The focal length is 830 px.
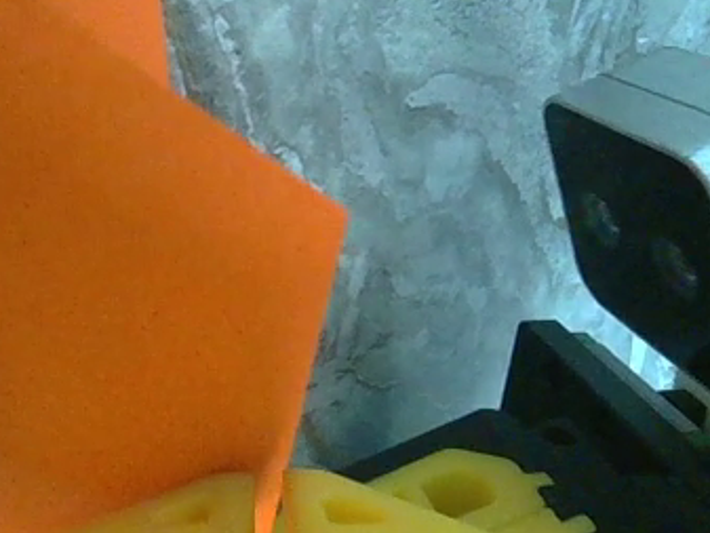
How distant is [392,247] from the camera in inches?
6.40

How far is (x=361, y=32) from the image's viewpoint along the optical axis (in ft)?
0.44

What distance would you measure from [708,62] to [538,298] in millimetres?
122

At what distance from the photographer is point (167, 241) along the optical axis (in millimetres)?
76

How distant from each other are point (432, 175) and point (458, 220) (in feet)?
0.06

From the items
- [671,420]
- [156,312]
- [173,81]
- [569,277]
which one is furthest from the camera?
[569,277]

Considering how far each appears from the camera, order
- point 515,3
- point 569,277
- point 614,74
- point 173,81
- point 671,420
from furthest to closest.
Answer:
point 569,277 > point 515,3 > point 671,420 > point 614,74 > point 173,81

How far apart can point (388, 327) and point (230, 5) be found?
82mm

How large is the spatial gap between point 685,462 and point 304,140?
0.276 feet

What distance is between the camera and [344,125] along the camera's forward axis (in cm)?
13.7

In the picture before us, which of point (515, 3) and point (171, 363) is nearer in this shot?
point (171, 363)

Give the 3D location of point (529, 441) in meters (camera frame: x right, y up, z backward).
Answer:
(0.031, -0.031, -0.155)

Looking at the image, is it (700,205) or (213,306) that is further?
(700,205)

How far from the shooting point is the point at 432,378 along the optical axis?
195mm

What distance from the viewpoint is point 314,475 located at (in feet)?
0.29

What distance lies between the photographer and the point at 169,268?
0.08 m

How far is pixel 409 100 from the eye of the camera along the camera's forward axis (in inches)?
6.04

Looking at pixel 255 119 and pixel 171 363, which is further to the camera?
pixel 255 119

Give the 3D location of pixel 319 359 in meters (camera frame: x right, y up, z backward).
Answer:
(-0.007, -0.016, -0.150)

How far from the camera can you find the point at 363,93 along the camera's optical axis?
0.457ft

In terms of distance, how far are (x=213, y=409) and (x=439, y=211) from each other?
98 millimetres

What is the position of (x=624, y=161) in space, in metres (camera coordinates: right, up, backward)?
(0.038, 0.015, -0.124)

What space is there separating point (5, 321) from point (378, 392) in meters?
0.11
